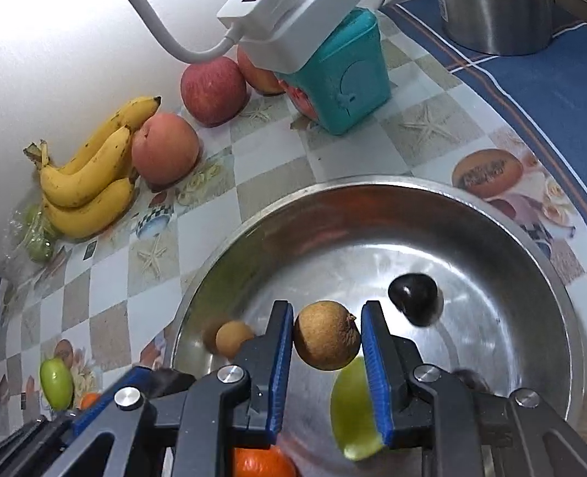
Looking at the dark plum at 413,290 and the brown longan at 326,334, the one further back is the dark plum.
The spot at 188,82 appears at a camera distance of 320 mm.
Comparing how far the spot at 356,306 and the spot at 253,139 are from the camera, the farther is the spot at 253,139.
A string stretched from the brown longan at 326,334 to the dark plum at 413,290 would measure 75 mm.
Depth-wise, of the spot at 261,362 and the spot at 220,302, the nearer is the spot at 261,362.
